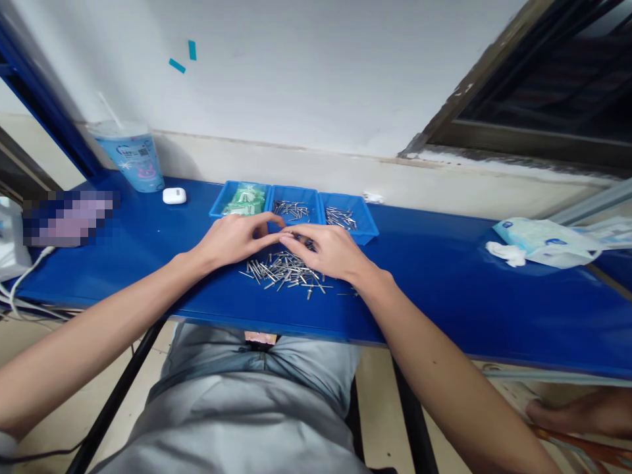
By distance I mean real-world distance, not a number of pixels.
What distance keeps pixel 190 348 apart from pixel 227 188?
42.1 cm

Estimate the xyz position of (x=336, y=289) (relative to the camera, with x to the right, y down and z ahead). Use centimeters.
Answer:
(2.8, 10.2, 32.5)

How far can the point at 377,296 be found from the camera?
0.899 feet

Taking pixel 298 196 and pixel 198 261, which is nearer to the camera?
pixel 198 261

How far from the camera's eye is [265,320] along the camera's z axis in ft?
0.924

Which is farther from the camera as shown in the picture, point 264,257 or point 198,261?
point 264,257

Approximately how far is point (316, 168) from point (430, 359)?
444mm

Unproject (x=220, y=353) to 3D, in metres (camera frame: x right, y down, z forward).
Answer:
(-0.189, 0.305, 0.383)

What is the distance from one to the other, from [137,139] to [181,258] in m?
0.277

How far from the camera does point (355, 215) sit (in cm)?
47.1

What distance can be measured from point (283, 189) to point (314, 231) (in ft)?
0.708

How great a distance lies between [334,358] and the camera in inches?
17.87

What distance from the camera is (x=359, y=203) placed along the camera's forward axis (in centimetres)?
47.1

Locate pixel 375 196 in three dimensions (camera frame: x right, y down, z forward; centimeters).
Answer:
(13.8, -13.2, 54.3)

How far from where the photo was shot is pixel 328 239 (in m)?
0.266

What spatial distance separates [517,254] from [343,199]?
0.353 metres

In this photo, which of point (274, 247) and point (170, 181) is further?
point (170, 181)

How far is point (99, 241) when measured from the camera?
0.309 metres

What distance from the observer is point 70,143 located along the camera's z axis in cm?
33.2

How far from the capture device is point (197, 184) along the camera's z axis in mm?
451

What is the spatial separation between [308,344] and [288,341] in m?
0.052
